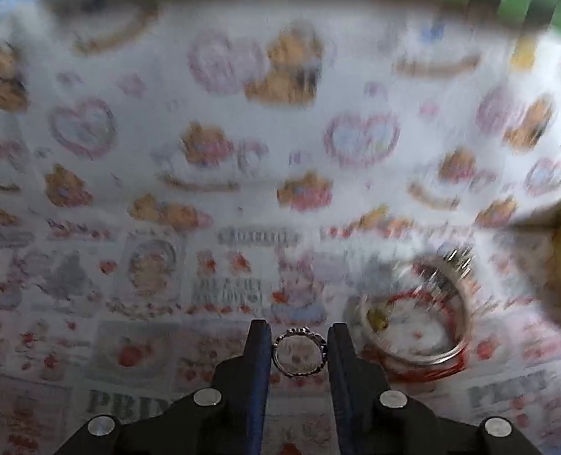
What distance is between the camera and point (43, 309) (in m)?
0.157

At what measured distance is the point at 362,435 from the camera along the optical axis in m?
0.068

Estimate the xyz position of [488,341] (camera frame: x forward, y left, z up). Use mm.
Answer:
(155, -111, -60)

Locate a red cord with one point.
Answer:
(417, 318)

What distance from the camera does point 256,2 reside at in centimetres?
10.7

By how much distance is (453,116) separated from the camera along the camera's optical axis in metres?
0.147

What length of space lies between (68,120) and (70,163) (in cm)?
2.7

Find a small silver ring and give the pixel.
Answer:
(298,352)

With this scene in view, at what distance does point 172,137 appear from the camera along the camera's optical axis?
15.0 centimetres

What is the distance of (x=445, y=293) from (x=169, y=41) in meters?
0.182

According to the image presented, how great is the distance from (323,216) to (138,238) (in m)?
0.108

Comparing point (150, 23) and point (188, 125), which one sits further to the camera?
point (188, 125)

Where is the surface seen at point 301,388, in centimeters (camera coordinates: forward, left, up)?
(13.8, -0.9, -6.9)

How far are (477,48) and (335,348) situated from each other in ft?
0.440

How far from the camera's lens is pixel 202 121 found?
14.5 cm

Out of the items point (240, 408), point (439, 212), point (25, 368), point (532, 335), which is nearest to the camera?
point (240, 408)

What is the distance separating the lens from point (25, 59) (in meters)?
0.109

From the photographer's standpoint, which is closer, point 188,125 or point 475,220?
point 188,125

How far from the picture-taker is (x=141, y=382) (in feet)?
0.438
